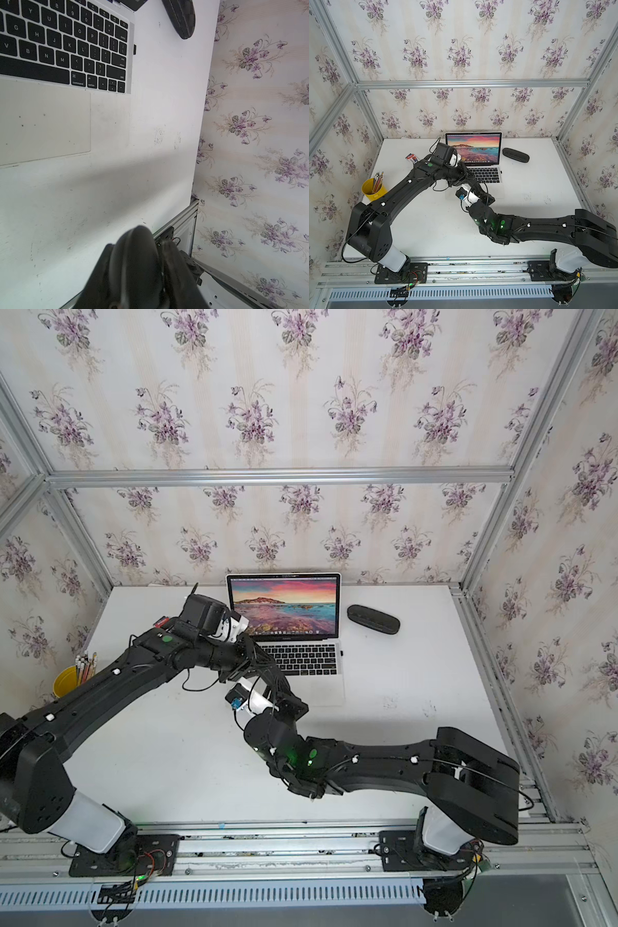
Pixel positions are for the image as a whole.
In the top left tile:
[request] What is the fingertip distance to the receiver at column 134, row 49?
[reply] 12.1 inches
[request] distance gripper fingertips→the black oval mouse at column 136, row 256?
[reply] 0.6 inches
